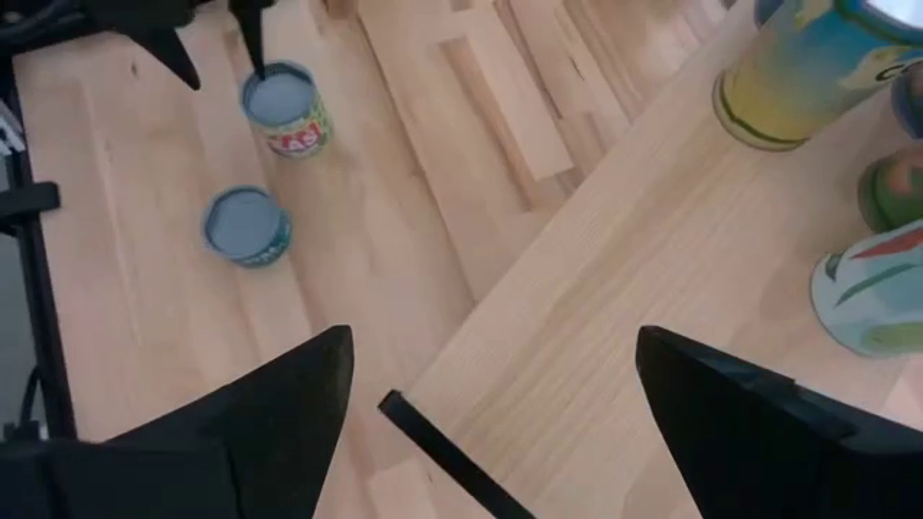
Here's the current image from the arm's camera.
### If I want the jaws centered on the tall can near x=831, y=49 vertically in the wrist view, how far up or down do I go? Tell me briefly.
Looks like 7.3 centimetres up.

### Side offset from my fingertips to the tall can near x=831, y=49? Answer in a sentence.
I'd say 16.2 centimetres right.

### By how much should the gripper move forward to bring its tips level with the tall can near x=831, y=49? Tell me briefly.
Roughly 13.9 centimetres.

